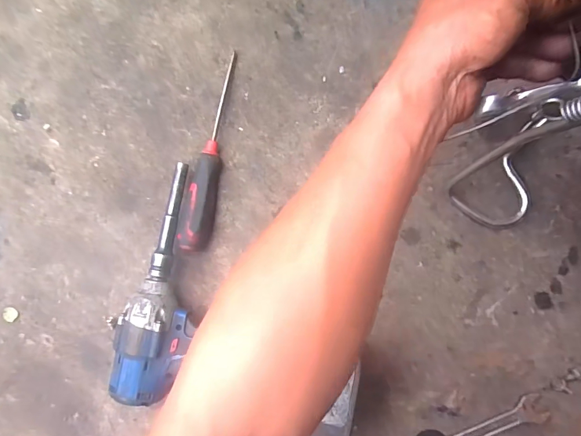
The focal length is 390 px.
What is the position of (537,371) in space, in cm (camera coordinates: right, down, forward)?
(25.3, 15.8, 41.3)

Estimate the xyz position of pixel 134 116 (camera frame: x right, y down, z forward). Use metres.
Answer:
(-0.185, -0.121, 0.453)

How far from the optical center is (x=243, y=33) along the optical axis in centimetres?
45.3

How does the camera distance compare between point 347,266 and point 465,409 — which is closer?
point 347,266

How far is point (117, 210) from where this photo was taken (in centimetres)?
44.8

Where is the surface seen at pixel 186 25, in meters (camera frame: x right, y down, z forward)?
(-0.124, -0.229, 0.456)

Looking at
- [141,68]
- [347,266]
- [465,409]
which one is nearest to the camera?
[347,266]

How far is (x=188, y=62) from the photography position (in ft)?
1.49

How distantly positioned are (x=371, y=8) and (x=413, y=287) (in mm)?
320

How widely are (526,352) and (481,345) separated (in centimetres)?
4.5

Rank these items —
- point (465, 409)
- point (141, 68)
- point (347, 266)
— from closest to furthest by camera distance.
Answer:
point (347, 266) < point (465, 409) < point (141, 68)

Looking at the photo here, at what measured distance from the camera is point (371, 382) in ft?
1.39

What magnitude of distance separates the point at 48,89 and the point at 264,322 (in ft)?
1.47

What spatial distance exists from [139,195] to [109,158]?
5.9 cm

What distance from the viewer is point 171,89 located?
45.2 centimetres

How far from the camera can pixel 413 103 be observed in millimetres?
209

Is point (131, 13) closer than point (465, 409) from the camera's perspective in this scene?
No

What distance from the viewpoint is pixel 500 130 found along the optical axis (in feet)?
0.90

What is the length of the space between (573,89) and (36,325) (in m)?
0.55

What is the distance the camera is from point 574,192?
43.1 centimetres

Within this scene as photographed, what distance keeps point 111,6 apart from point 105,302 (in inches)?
13.90

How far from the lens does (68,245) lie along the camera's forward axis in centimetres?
44.9
